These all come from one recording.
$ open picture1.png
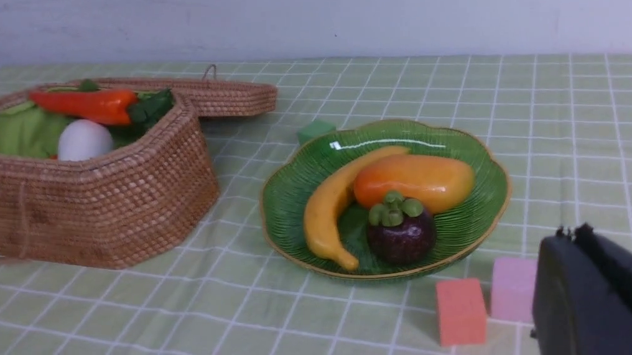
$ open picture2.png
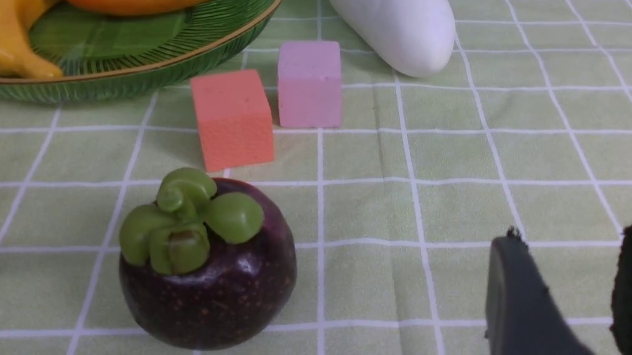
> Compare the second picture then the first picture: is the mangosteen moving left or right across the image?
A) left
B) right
B
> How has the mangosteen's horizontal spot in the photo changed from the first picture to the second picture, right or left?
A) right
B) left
B
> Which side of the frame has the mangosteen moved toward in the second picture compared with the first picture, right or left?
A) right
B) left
B
